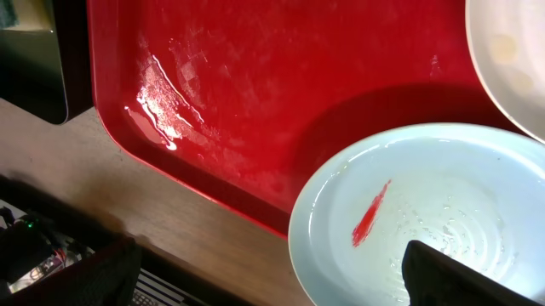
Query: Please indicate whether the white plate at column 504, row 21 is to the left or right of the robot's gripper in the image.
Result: Right
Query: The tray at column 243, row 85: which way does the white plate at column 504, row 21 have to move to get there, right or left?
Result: Left
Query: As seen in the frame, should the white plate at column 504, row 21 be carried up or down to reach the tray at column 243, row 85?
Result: Down
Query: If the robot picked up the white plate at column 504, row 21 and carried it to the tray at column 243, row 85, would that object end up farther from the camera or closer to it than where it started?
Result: Farther
